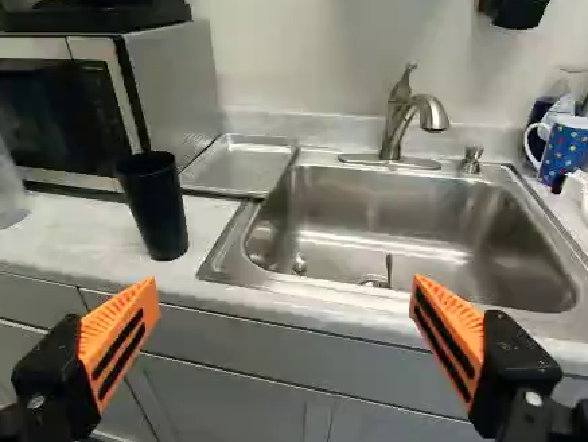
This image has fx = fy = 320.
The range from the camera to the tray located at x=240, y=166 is 83.0 centimeters.
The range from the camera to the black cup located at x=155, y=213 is 48.3 centimeters.
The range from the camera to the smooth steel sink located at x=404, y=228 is 87.9 centimeters.
